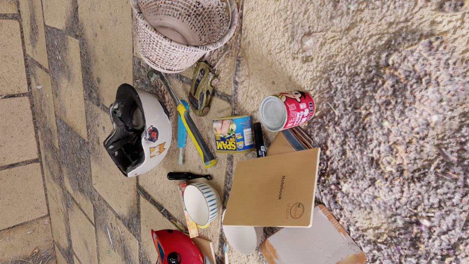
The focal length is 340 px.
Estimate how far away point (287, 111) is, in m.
0.592
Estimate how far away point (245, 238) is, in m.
0.772
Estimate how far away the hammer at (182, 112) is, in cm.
90.3
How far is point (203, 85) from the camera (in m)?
0.835
